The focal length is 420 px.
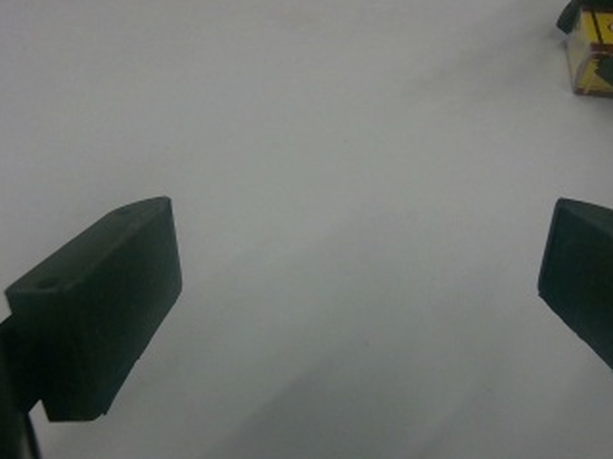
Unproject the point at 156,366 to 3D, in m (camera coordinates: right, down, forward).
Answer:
(-0.047, 0.043, 0.134)

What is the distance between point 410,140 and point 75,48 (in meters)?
0.234

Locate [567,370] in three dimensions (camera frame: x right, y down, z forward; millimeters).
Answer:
(81, 44, 122)

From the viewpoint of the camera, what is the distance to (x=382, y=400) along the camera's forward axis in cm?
12.2

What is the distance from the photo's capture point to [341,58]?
0.258 metres

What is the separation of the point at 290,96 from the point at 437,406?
0.576 ft

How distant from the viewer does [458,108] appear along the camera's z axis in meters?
0.215

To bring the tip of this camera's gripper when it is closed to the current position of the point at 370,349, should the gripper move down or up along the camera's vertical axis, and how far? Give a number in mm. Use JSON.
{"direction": "down", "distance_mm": 36}

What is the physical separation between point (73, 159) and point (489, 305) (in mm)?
197

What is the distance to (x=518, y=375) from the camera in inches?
4.84

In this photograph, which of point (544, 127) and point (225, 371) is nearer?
point (225, 371)

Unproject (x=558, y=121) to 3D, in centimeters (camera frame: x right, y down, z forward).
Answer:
(12.9, -5.5, 20.4)

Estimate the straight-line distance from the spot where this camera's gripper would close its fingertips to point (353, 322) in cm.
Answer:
4.1

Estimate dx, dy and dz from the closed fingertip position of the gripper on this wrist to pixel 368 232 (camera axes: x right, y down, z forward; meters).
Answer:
(0.008, -0.001, 0.053)

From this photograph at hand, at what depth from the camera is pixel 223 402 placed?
125 millimetres

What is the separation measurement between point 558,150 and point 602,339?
14.4cm

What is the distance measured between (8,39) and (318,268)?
29.4 centimetres

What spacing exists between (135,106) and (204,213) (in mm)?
99

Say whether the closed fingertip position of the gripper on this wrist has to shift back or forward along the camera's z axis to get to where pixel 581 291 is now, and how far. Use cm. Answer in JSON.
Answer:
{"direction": "back", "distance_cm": 3.3}

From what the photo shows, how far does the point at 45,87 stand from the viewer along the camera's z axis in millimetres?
255

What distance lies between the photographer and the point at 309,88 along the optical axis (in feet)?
0.774

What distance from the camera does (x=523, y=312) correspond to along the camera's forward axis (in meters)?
0.136

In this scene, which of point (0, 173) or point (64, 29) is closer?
point (0, 173)

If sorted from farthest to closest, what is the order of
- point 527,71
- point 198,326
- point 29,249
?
point 527,71, point 29,249, point 198,326

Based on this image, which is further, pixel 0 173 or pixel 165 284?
pixel 0 173

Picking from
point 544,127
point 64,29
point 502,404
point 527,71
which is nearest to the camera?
point 502,404

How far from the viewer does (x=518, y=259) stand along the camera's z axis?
0.494 feet
